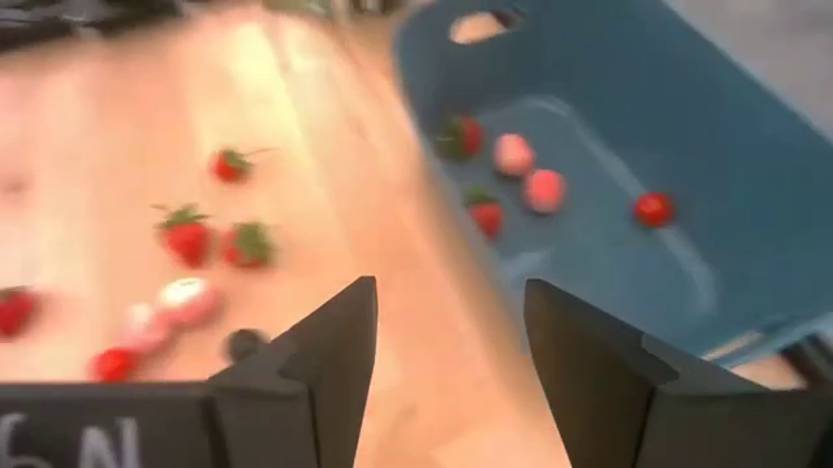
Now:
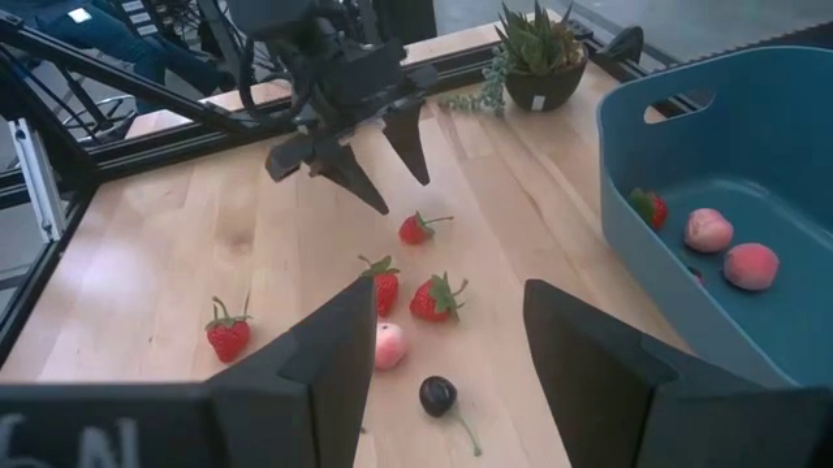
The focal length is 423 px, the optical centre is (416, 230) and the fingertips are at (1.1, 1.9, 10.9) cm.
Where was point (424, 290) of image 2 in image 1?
[235, 238]
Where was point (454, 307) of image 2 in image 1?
[269, 252]
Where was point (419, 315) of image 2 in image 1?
[233, 262]
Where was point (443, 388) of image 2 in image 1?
[249, 339]
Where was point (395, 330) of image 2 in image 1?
[200, 285]
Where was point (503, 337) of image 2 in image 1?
[319, 274]
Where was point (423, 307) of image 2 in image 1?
[233, 256]
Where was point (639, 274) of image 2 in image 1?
[445, 205]
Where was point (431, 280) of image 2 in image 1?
[240, 228]
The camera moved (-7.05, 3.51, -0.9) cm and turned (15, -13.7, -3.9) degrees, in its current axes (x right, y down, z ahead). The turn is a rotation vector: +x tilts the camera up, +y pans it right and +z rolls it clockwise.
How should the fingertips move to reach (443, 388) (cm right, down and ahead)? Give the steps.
Match in image 1: (249, 339)
Lens distortion: small
Corrected for the turn = (249, 339) rotated by (-15, 13.7, 3.9) degrees = (336, 447)
Shift in x = 336 − 443 = -107 px
Pixels from centre = 336 − 416 = -80 px
Depth = (focal length × move right − pixels from centre × move ahead) / shift = (423 × (-7.05) − (-80) × (-0.9)) / (-107) = (-2982.15 − 72) / (-107) = -3054.15 / (-107) = 28.5 cm
Right of the camera = (x − centre x) × depth / focal length = (443 − 416) × 28.5 / 423 = 1.8 cm
Down from the camera = (y − centre y) × depth / focal length = (388 − 230) × 28.5 / 423 = 10.6 cm
From the fingertips = (right, down, depth) − fingertips = (1.8, 10.6, 28.5) − (1.1, 1.9, 10.9) = (0.7, 8.7, 17.6) cm
Between the fingers? no
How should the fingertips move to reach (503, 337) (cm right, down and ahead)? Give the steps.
Match in image 1: (319, 274)
Lens distortion: small
Corrected for the turn = (319, 274) rotated by (-15, 13.7, 3.9) degrees = (413, 386)
Shift in x = 413 − 503 = -90 px
Pixels from centre = 413 − 416 = -3 px
Depth = (focal length × move right − pixels from centre × move ahead) / shift = (423 × (-7.05) − (-3) × (-0.9)) / (-90) = (-2982.15 − 2.7) / (-90) = -2984.85 / (-90) = 33.2 cm
Right of the camera = (x − centre x) × depth / focal length = (503 − 416) × 33.2 / 423 = 6.8 cm
Down from the camera = (y − centre y) × depth / focal length = (337 − 230) × 33.2 / 423 = 8.4 cm
From the fingertips = (right, down, depth) − fingertips = (6.8, 8.4, 33.2) − (1.1, 1.9, 10.9) = (5.7, 6.5, 22.3) cm
Between the fingers? no
